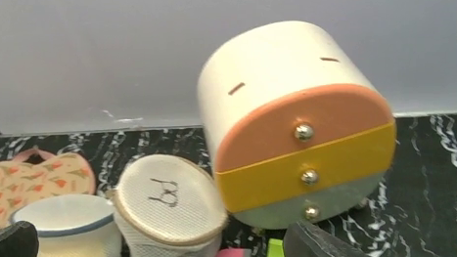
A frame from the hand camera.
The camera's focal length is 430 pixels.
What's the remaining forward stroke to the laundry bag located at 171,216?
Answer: Approximately 23.3 cm.
